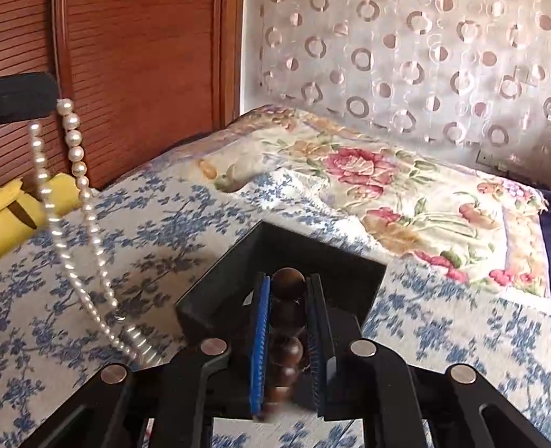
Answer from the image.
**Estimate the distance between the camera and the blue-flowered cloth seen at [26, 271]. Report lengths in cm. No need to be exact.**
31 cm

**For the log: distance between the blue-flowered cloth seen at [26, 271] and the black open box seen at [321, 250] (cm)? No need to be exact.**
35 cm

**Could you work out the distance between the spot at pixel [509, 20] and the spot at pixel [541, 193] (cm)? No need to be exact.**
106 cm

**Based on this photo, what's the distance between the spot at pixel [399, 63] and the spot at pixel [174, 29] (cm)? No need to be exact.**
138 cm

**Is the black open box seen at [321, 250] out past 20 cm from the camera?**
Yes

**From this vantage point, how far off is the spot at pixel [172, 115] (cm)? No need to be exact.**
115 cm

**Is the distance from the camera to the spot at pixel [399, 63] greater than the distance to the spot at pixel [174, 29]?**
Yes

